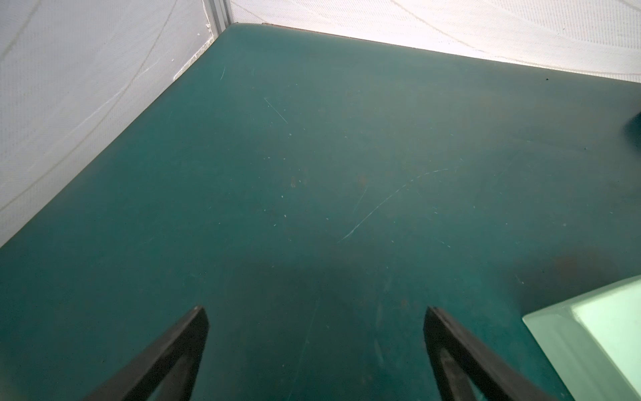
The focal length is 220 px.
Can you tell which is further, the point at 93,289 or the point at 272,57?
the point at 272,57

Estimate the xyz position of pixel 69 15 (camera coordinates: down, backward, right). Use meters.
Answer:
(-0.161, -0.214, -0.238)

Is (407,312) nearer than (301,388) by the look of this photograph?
No

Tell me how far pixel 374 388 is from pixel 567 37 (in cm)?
46.9

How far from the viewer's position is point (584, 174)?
212mm

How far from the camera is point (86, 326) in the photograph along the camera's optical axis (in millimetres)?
137

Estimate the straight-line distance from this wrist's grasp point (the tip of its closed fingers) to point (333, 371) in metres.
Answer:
0.055

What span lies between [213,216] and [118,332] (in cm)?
8.5

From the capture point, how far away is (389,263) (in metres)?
0.162

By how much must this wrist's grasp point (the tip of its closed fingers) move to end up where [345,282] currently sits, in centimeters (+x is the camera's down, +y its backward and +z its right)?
(0.6, -5.9, 1.9)

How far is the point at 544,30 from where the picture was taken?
12.07 inches

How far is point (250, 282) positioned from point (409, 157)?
17.5 cm

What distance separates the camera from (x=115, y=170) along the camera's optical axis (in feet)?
0.675

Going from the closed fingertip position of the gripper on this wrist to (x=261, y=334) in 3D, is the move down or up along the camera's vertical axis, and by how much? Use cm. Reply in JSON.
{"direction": "down", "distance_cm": 2.9}

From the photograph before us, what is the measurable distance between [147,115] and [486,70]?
443 millimetres

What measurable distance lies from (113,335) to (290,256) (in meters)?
0.113

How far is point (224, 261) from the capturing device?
16.1 centimetres

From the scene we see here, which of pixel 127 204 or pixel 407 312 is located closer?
pixel 407 312

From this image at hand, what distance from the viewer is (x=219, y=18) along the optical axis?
0.383 metres

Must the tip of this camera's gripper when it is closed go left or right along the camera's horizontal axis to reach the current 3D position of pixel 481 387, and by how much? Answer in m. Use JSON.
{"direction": "right", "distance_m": 0.047}

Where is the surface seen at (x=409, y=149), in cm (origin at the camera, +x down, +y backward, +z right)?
(-4.3, -22.6, 9.1)

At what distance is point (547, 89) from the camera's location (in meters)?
0.292

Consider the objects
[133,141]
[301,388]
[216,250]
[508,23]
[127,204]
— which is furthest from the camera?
[508,23]

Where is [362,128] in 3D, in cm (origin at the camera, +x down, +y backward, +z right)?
(-6.7, -24.2, 4.7)

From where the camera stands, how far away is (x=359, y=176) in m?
0.206

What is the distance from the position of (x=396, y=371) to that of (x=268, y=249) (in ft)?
0.349

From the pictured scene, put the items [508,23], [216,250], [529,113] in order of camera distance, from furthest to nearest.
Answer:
[508,23] → [529,113] → [216,250]
